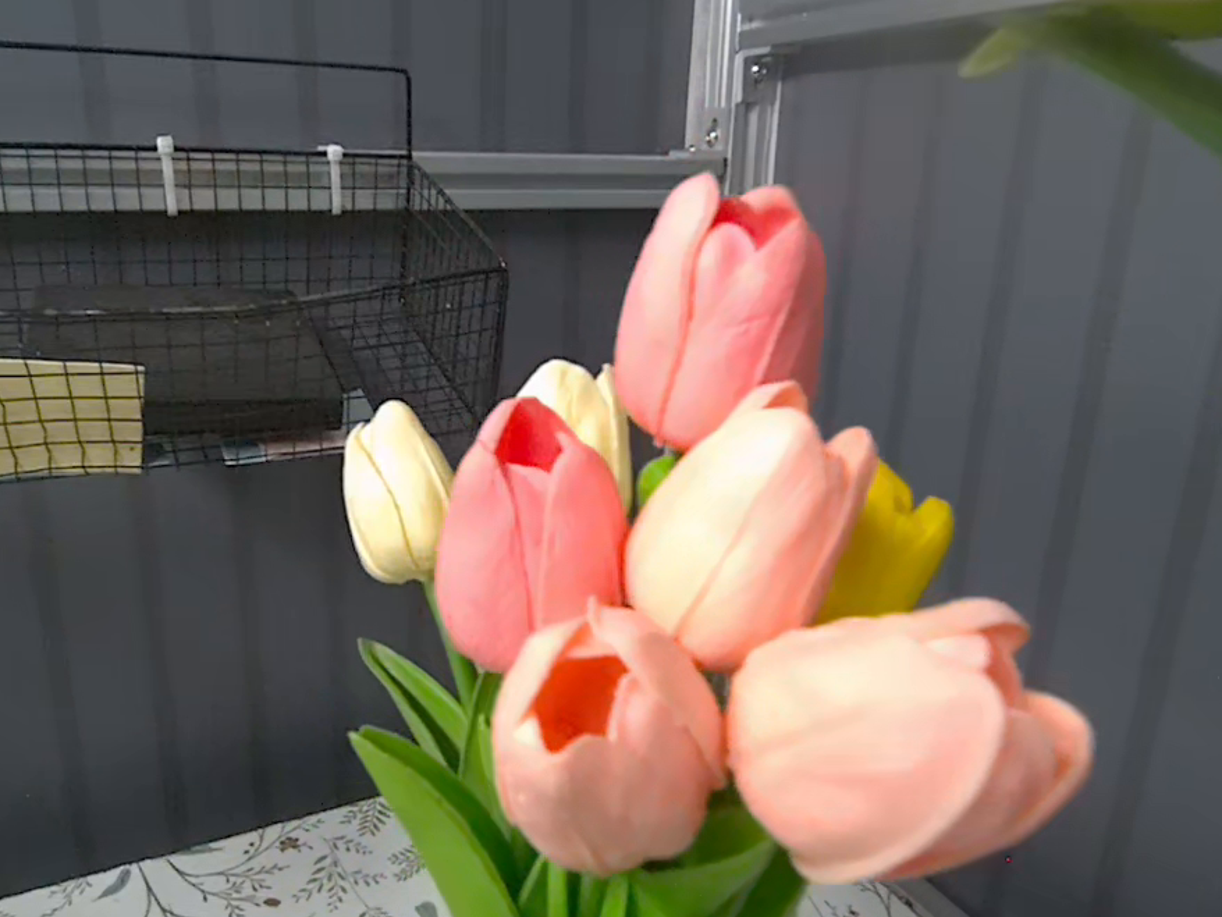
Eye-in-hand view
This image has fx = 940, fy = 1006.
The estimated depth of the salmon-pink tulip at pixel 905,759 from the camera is 113 millimetres.
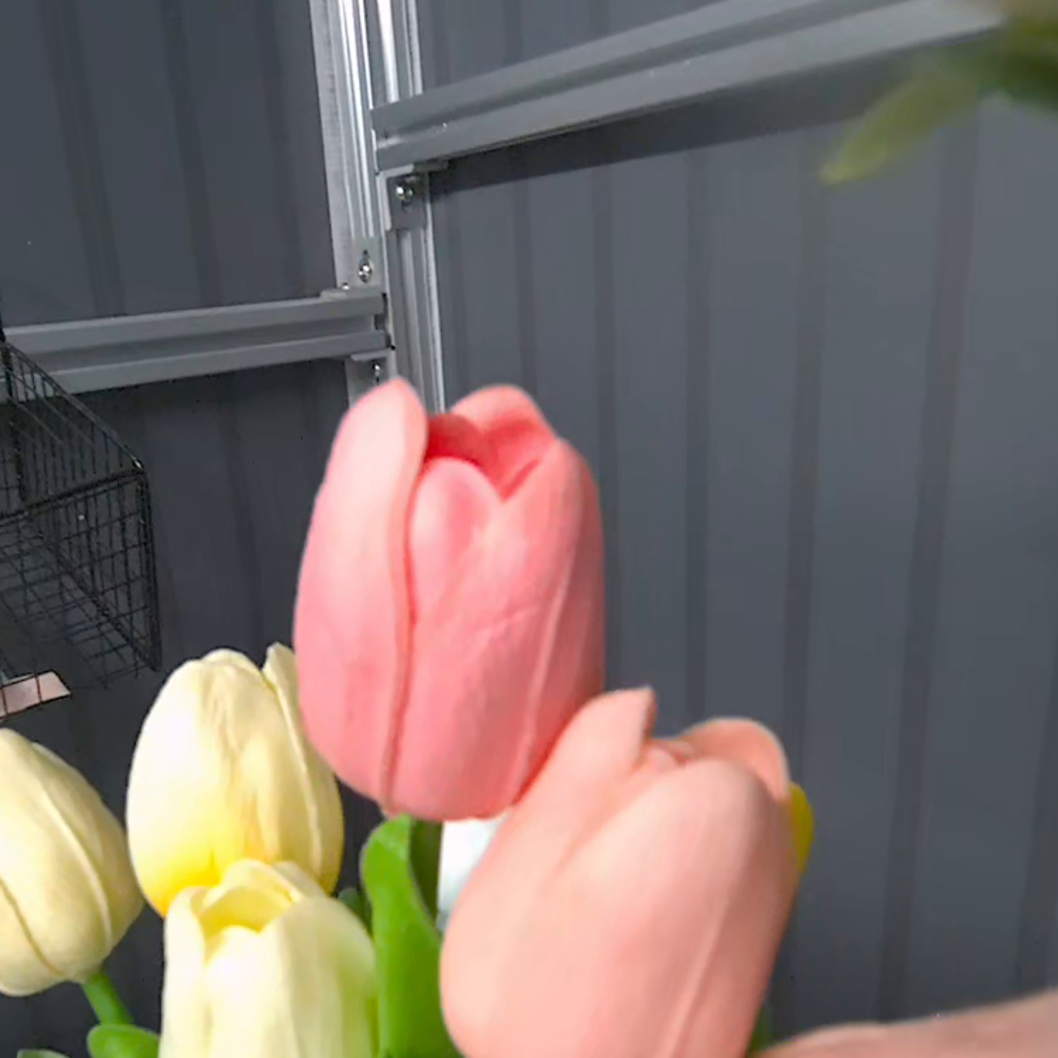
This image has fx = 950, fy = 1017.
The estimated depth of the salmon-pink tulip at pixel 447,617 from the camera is 85 millimetres.
